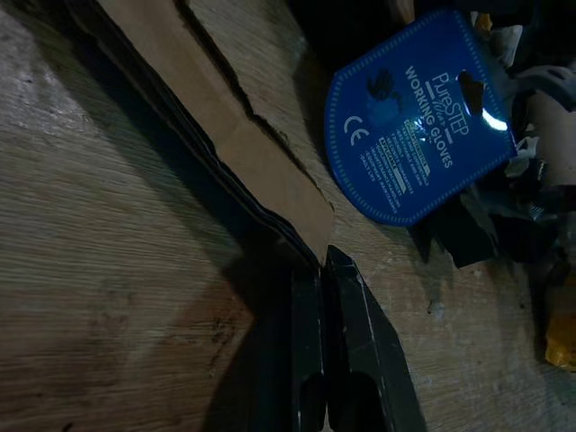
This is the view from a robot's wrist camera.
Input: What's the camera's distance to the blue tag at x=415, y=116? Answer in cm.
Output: About 12.7 centimeters.
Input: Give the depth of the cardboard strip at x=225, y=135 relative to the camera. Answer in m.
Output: About 0.079 meters.
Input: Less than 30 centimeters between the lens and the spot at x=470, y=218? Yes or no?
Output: Yes.
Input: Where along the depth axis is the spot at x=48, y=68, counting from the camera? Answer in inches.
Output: About 2.8 inches.
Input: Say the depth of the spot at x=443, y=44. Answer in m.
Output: About 0.125 meters.
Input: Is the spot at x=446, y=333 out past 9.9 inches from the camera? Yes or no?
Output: No.
